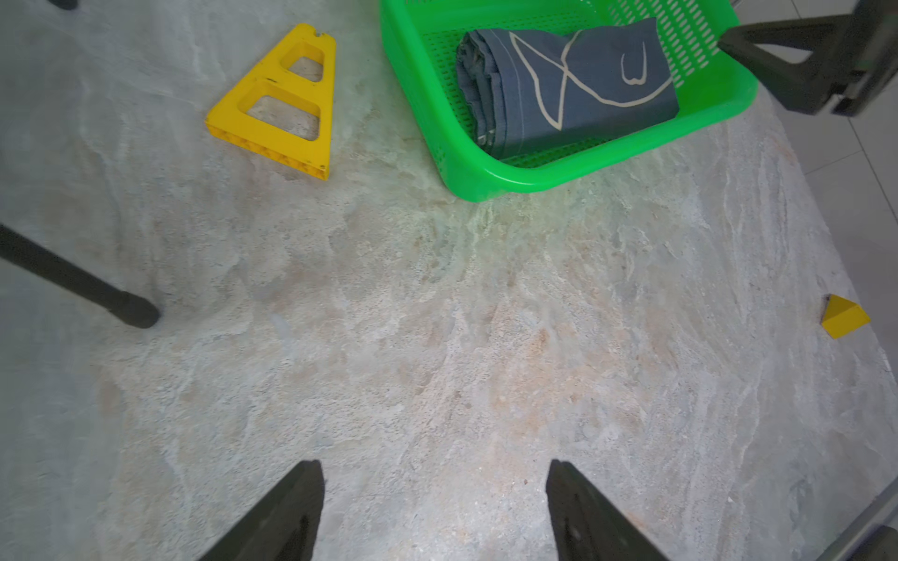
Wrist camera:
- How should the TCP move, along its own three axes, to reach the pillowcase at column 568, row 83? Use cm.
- In the end effector's own frame, reaching the pillowcase at column 568, row 83 takes a move of 12.1 centimeters right, 11.5 centimeters up and 28.6 centimeters forward.
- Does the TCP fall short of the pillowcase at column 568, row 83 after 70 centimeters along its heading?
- No.
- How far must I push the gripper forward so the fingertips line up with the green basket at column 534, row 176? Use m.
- Looking down the gripper's axis, the fingertips are behind the green basket at column 534, row 176 by 0.164 meters.
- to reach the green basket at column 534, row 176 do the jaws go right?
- Yes.
